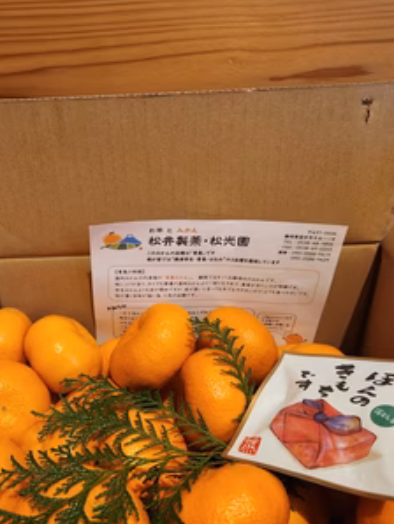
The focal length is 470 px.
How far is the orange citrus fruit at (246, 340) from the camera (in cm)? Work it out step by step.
Opposite edges: (207, 315), (276, 362)
Actual size ≈ 6.5 cm
Apparent size = sqrt((276 - 207)^2 + (362 - 315)^2) = 83 px
Distance = focal length * actual size / apparent size = 470 * 6.5 / 83 = 36.8 cm
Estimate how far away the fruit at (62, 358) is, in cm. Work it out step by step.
Opposite edges: (47, 315), (75, 378)
Actual size ≈ 5.3 cm
Apparent size = sqrt((75 - 47)^2 + (378 - 315)^2) = 69 px
Distance = focal length * actual size / apparent size = 470 * 5.3 / 69 = 36.1 cm
